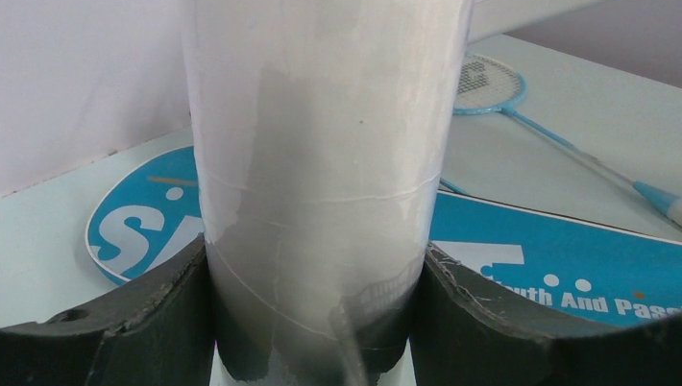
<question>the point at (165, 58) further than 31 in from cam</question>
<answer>nope</answer>
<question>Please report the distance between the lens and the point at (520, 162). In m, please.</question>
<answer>0.530 m</answer>
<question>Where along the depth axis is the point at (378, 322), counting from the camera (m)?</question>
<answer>0.102 m</answer>
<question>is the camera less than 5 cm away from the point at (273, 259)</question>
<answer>nope</answer>
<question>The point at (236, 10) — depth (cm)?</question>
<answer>6.8 cm</answer>
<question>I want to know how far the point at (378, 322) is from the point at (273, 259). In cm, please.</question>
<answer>3.2 cm</answer>
